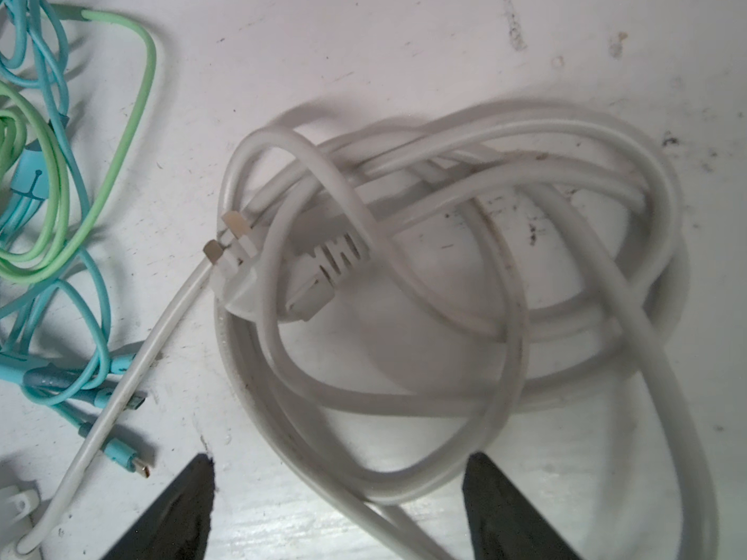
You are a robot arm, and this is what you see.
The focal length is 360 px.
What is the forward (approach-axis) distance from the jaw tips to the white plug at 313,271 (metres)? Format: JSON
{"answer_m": 0.044}

